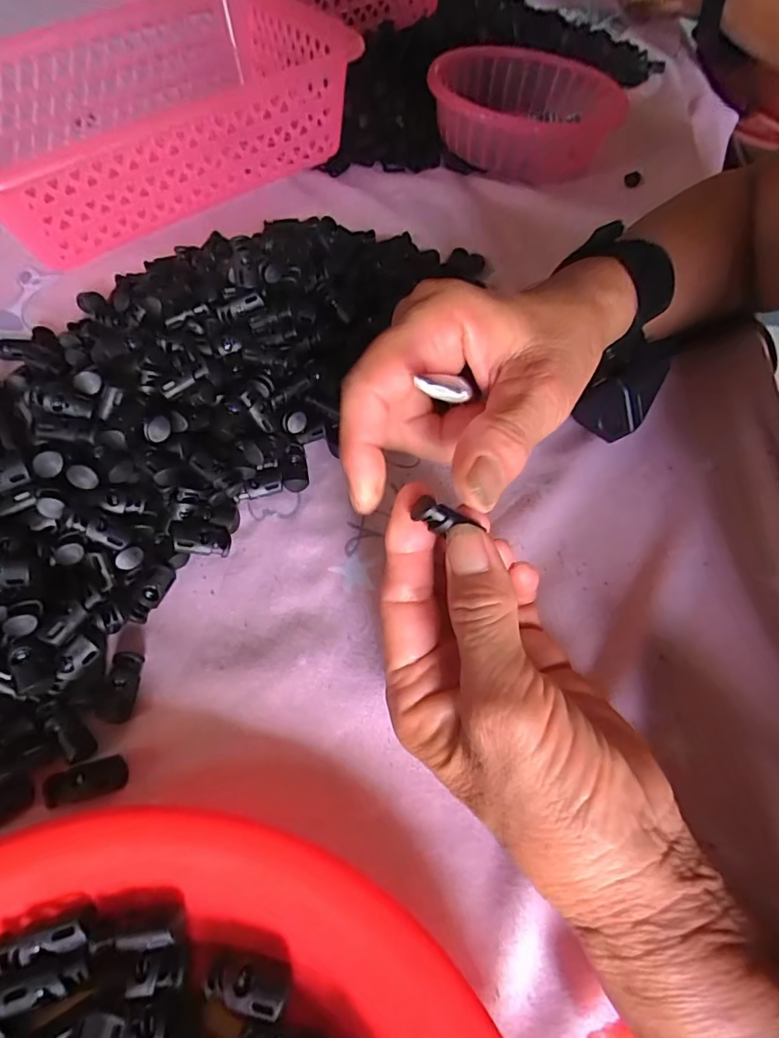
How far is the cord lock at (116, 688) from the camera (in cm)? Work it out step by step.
Opposite edges: (129, 650), (110, 724)
Physical size ≈ 3.2 cm
Size in the image = √((129 − 110)² + (724 − 650)²) = 76 px
Focal length ≈ 520 px
Distance from the camera = focal length × physical size ÷ size in the image = 520 × 3.2 ÷ 76 = 21.9 cm
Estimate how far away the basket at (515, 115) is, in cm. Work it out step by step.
Opposite edges: (427, 76), (626, 113)
Physical size ≈ 18.2 cm
Size in the image = √((626 − 427)² + (113 − 76)²) = 202 px
Distance from the camera = focal length × physical size ÷ size in the image = 520 × 18.2 ÷ 202 = 46.9 cm
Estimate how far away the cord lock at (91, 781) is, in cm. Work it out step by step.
Opposite edges: (43, 794), (128, 769)
Physical size ≈ 3.5 cm
Size in the image = √((128 − 43)² + (794 − 769)²) = 89 px
Distance from the camera = focal length × physical size ÷ size in the image = 520 × 3.5 ÷ 89 = 20.4 cm
